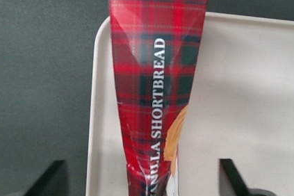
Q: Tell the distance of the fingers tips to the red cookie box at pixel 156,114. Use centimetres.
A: The separation between the fingertips and the red cookie box at pixel 156,114 measures 6.4 centimetres.
